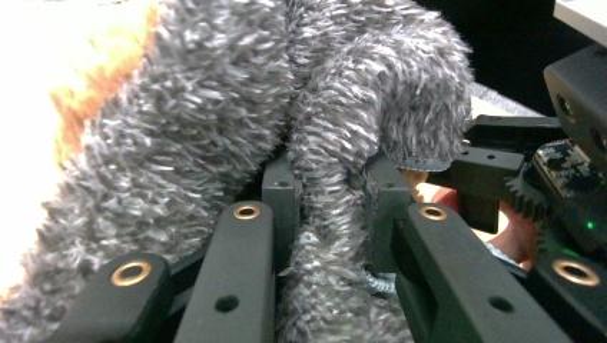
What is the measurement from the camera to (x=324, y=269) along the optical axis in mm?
83

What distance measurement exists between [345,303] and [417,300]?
0.019 m

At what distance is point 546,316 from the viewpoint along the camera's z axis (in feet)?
0.157

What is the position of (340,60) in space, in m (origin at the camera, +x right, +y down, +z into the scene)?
(0.011, -0.033, 0.092)

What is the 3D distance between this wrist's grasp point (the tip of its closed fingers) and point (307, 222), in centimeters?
2.6

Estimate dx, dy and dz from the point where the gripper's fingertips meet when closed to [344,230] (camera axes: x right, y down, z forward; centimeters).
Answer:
(0.2, 1.5, -2.4)

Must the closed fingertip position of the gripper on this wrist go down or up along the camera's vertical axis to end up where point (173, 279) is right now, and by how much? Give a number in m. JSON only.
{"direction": "down", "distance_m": 0.022}

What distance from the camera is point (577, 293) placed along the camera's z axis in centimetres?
5.4

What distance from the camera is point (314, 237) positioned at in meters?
0.088

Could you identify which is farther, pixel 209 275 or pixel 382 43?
pixel 382 43

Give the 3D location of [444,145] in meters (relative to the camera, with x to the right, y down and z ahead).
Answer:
(0.047, -0.009, 0.103)

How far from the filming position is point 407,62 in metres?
0.090

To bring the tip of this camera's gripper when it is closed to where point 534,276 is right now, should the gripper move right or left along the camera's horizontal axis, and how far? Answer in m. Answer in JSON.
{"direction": "right", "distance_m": 0.035}

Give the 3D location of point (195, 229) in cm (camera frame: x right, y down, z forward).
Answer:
(-3.2, 1.7, 9.1)

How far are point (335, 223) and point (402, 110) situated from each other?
4.2 centimetres

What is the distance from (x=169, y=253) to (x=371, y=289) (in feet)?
0.190

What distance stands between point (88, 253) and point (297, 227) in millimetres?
58

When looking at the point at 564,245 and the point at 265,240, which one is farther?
the point at 564,245

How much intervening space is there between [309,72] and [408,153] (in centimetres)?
4.3

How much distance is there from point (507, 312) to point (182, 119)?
0.081 meters

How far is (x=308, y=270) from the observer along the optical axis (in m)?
0.083

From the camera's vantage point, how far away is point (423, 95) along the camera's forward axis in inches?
3.73

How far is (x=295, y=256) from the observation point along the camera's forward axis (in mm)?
86

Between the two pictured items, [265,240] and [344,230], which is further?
[344,230]

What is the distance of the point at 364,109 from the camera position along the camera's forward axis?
0.293ft
